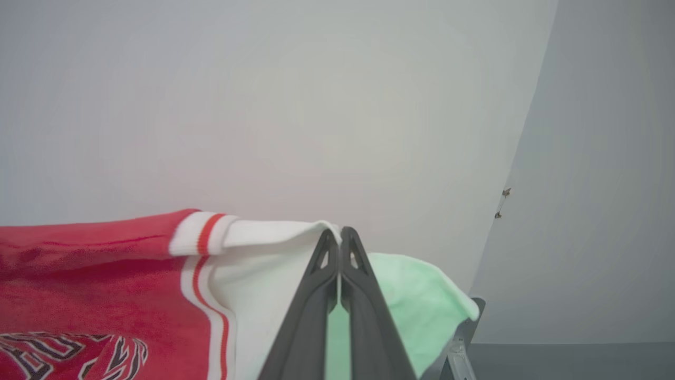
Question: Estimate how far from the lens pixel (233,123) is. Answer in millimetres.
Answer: Approximately 288 millimetres.

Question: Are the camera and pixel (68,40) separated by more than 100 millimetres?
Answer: Yes.

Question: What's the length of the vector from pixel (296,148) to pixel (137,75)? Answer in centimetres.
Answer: I get 16.7 centimetres.

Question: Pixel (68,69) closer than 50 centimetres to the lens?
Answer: Yes.

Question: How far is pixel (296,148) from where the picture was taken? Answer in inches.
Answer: About 11.8 inches.

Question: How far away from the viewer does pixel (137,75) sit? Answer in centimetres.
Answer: Looks like 24.5 centimetres.

